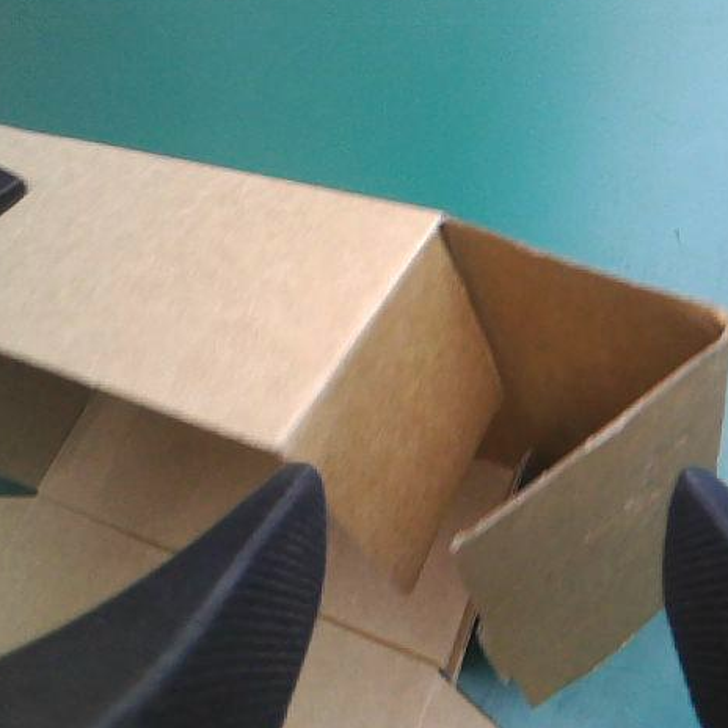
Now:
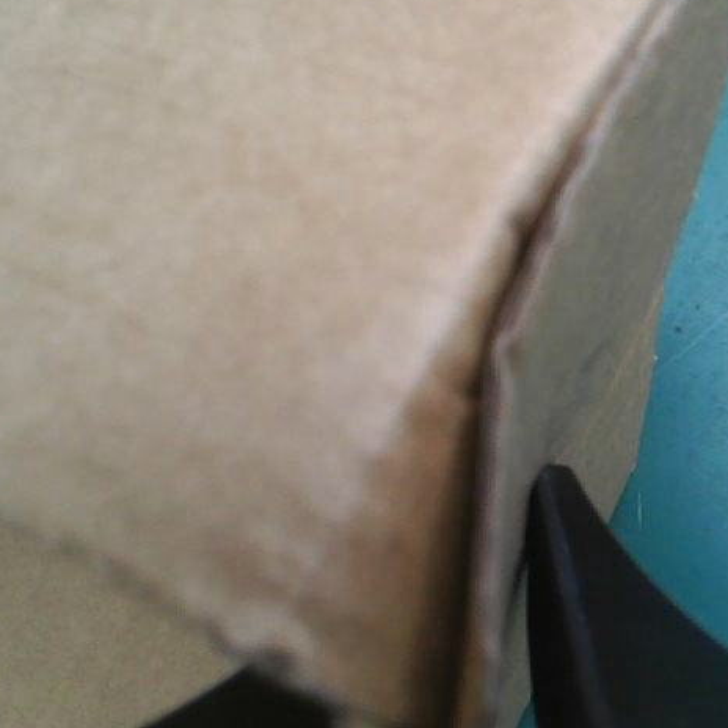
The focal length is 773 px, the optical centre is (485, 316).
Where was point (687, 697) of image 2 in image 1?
on the gripper
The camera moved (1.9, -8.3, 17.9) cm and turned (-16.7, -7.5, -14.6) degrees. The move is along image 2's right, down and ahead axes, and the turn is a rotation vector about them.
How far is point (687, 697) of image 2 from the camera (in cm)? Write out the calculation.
In image 1: it moves with the camera, so can't triangulate
Depth ≈ 6.4 cm
